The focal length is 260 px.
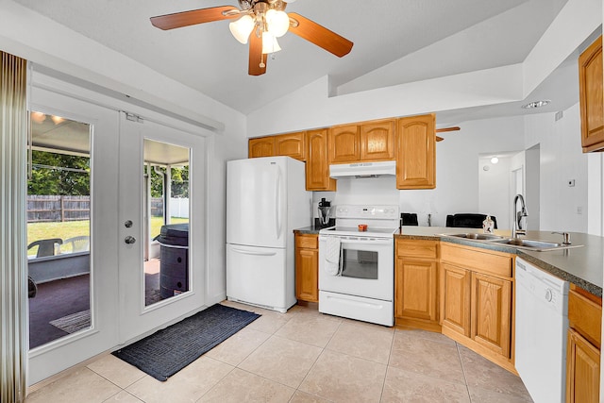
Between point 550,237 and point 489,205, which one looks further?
point 489,205

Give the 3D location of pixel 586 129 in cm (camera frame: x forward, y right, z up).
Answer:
(145, 158, 40)

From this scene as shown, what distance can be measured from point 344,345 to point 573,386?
1.41 meters

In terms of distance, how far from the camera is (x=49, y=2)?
1.59 metres

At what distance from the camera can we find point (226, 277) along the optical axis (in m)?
3.19

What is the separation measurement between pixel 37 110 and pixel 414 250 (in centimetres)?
307

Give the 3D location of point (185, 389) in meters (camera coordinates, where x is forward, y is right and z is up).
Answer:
(1.68, -0.75, -1.21)

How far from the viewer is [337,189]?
133 inches

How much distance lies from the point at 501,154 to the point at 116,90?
14.0 ft

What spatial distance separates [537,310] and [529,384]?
442 mm

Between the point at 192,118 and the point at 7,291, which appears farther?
the point at 192,118

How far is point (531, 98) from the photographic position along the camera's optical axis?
7.52 ft

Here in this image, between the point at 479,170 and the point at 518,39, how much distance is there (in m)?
1.57

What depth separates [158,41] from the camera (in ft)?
6.72

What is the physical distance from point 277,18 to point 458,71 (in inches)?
91.4

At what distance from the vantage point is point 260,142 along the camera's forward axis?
11.6 feet

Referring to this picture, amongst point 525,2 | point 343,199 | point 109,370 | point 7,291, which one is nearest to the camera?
point 7,291

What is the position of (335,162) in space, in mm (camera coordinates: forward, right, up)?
(3098, 396, 457)

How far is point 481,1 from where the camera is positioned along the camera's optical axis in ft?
7.22

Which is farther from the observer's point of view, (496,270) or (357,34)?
(357,34)

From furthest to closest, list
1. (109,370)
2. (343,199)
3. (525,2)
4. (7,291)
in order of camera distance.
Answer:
(343,199) → (525,2) → (109,370) → (7,291)

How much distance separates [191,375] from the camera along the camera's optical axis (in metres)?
1.82

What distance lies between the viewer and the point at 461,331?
7.12 ft
